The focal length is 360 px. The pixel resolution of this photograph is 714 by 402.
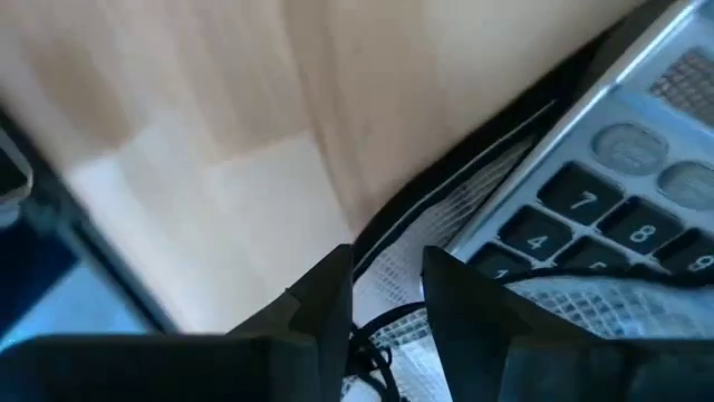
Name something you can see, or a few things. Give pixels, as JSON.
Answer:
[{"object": "mesh pouch", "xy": [431, 228]}]

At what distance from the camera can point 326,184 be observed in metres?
0.127

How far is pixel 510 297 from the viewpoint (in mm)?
71

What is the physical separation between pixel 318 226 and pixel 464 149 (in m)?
0.059

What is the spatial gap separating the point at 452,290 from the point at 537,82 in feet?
0.226

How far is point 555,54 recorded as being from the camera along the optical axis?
0.102 meters

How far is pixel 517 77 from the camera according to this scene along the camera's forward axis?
10.6 centimetres

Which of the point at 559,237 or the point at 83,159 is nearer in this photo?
the point at 559,237

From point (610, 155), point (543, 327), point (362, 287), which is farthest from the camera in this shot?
point (362, 287)

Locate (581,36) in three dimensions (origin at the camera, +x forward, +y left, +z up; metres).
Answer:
(0.099, -0.062, 0.046)

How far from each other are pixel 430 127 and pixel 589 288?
70 mm

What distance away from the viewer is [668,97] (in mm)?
81

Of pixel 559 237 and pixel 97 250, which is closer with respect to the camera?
pixel 559 237

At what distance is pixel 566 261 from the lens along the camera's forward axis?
107mm

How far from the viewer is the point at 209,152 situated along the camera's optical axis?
0.124m

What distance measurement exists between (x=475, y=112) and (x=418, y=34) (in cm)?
2.9

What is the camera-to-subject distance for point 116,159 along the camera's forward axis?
0.417ft

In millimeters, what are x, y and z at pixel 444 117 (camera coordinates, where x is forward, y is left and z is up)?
(113, -27, 26)
